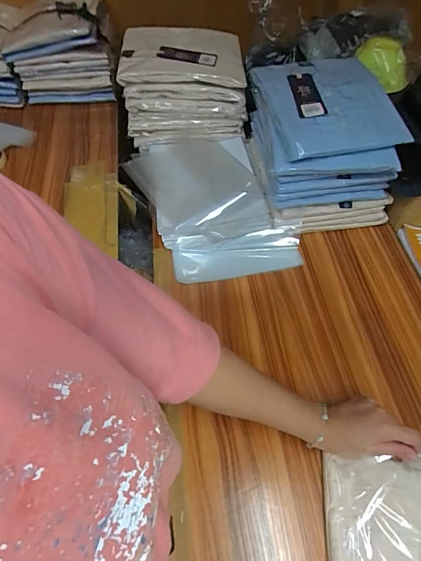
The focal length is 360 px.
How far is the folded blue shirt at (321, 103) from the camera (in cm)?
64.0
